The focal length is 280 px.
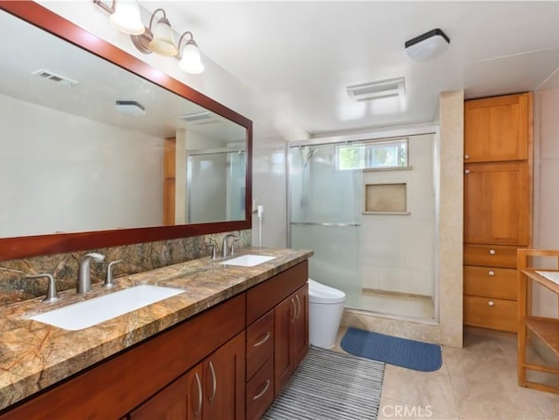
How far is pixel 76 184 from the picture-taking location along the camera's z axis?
3.72 feet

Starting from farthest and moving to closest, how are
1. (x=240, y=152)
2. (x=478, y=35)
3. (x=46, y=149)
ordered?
(x=240, y=152), (x=478, y=35), (x=46, y=149)

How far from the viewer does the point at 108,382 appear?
702 millimetres

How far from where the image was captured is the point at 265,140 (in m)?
2.54

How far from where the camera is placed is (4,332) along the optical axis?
722 millimetres

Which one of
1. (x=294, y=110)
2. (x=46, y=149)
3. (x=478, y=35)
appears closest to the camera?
(x=46, y=149)

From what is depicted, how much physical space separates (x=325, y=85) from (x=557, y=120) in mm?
1708

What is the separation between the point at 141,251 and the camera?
54.5 inches

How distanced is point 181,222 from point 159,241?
177 mm

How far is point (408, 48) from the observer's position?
1632 millimetres

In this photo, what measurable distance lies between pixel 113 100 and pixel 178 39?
589 millimetres

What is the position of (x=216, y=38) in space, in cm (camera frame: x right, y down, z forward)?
(-37, -101, 163)

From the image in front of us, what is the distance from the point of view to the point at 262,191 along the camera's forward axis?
2.48 metres

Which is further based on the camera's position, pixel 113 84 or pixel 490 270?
pixel 490 270

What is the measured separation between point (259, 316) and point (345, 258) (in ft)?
5.49

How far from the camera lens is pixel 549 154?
6.73 ft

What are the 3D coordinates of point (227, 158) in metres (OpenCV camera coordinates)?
(-0.38, -0.37, 2.03)

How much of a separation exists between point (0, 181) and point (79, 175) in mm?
250

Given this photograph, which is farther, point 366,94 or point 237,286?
point 366,94

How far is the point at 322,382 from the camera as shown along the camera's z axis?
187cm

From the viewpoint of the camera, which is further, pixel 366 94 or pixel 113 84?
pixel 366 94

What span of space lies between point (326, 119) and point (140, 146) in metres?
2.24

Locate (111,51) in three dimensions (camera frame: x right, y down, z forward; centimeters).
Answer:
(-73, -69, 122)
